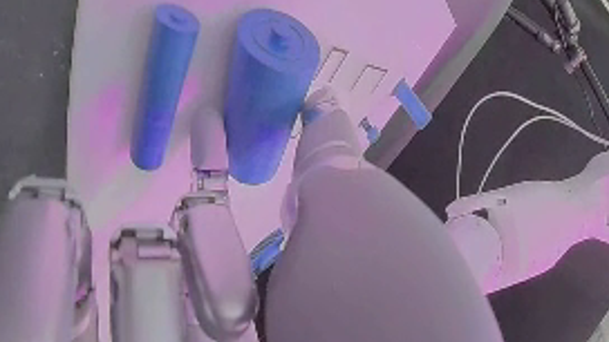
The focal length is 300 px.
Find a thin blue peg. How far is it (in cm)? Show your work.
Pixel: (162, 81)
Edge pixels: (149, 167), (178, 7)
Apparent span = sqrt((178 - 149)^2 + (167 - 7)^2) = 163 px
Real span: about 4.9 cm
Depth = focal length * real span / apparent span = 300 * 4.9 / 163 = 9.0 cm
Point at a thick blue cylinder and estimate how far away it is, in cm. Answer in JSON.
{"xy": [269, 97], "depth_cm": 10.7}
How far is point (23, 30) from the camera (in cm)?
6.2
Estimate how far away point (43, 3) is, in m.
0.062
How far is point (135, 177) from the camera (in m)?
0.132
